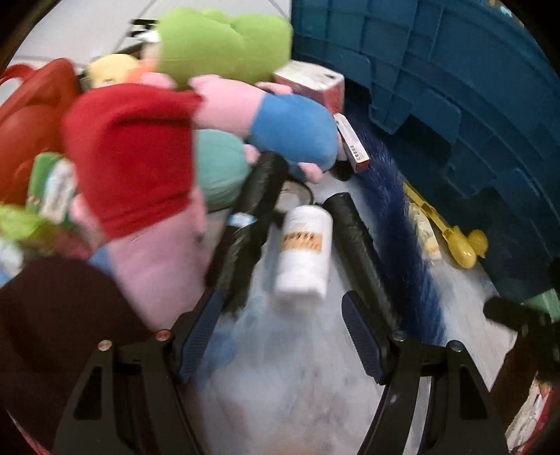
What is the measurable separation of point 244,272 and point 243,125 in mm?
143

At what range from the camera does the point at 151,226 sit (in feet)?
0.37

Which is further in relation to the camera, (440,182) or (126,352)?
(440,182)

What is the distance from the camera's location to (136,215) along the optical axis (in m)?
0.10

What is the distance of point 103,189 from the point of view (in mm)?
85

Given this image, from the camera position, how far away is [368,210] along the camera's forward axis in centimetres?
23.3

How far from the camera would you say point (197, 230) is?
0.15m

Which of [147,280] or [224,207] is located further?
[224,207]

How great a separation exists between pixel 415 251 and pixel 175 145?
0.23m

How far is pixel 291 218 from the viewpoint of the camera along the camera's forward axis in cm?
18.2

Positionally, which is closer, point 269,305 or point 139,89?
point 139,89

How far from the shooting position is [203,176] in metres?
0.16

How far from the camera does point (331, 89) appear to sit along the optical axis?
202mm

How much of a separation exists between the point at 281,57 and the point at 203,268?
273 mm

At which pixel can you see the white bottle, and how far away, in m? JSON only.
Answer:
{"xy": [305, 252], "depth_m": 0.162}

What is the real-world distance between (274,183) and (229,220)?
5.8 cm

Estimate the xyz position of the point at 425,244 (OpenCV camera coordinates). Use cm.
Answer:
(17.0, 0.9, 20.8)

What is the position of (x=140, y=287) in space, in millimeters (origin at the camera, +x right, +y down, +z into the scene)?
(-80, 30, 104)
